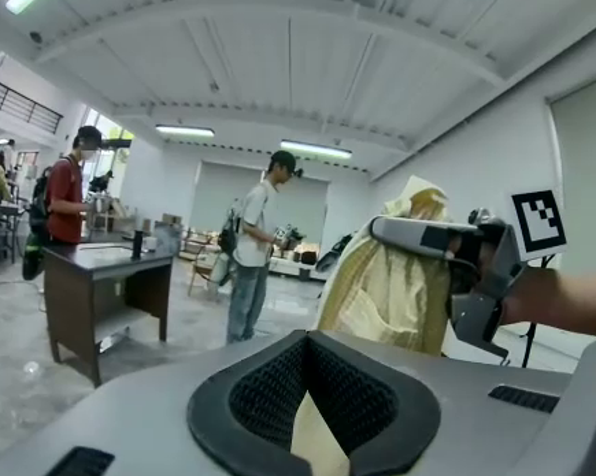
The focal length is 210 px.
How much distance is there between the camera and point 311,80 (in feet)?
6.818

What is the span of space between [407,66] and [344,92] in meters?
0.841

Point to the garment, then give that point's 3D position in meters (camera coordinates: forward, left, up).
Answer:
(385, 290), at (0.200, -0.089, -0.055)

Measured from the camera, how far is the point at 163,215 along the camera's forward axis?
174.96 inches

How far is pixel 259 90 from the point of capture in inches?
95.32

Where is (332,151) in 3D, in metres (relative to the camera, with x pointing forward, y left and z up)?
(3.253, -0.567, 1.447)

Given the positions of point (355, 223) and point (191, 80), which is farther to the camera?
point (355, 223)

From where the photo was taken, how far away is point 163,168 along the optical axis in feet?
14.408

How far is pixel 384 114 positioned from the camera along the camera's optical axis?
2.462 m

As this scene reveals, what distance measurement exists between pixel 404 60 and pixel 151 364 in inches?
132.46

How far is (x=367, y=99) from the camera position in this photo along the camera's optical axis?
2.229 metres

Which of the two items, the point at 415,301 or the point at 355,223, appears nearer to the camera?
the point at 415,301

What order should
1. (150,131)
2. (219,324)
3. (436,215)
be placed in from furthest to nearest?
(150,131) → (219,324) → (436,215)

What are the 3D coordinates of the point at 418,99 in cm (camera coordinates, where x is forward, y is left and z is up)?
(197.6, -144.2, 166.3)

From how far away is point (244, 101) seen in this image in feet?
8.917

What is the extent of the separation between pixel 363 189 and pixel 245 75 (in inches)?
136.98

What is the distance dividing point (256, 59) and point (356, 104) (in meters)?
1.380

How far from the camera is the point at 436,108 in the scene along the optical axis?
2.026 meters
